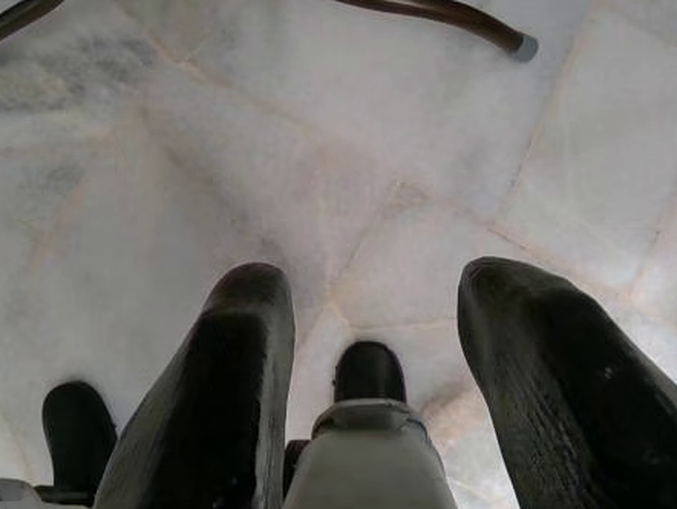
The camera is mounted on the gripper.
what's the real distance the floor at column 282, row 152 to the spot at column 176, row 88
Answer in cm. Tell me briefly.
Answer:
About 14.5 cm.
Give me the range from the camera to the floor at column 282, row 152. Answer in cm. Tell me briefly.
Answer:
Around 67.9 cm.
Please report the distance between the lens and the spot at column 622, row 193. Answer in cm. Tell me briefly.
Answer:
65.4 cm.
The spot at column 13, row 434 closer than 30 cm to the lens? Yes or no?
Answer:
No
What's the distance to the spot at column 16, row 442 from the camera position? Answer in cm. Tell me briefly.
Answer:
Depth: 66.8 cm.
